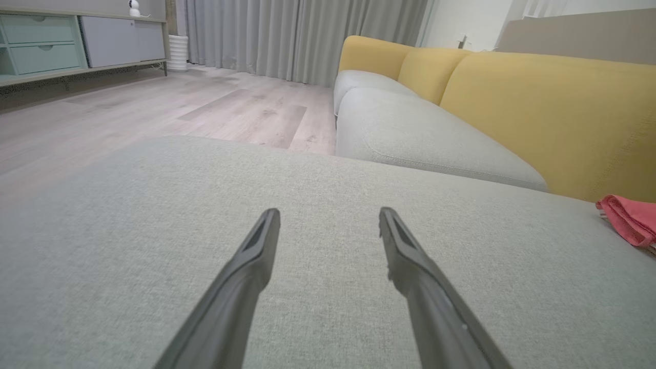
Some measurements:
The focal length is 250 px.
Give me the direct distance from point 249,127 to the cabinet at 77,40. roughly 1.26 m
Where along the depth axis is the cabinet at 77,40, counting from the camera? roughly 1.51 m
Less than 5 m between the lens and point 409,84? yes
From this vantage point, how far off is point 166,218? roughly 0.25 m
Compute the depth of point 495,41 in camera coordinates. roughly 1.59 m
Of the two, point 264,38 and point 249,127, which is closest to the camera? point 249,127
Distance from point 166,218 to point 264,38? roughly 3.79 m
